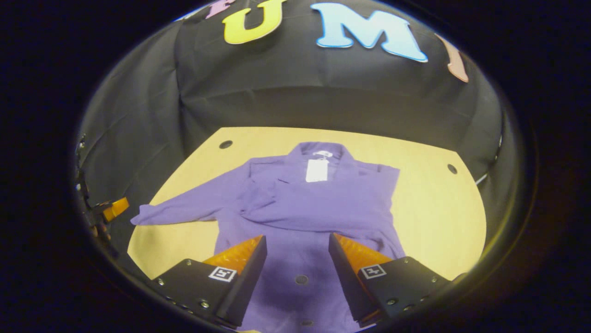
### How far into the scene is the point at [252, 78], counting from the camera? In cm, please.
43.7 centimetres

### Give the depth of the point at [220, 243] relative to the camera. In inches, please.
8.4 inches

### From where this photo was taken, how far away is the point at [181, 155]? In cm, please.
64.5 centimetres

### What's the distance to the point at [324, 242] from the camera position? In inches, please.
8.8 inches

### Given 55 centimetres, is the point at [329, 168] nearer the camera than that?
Yes

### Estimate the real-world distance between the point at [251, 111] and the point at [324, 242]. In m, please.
0.577 metres

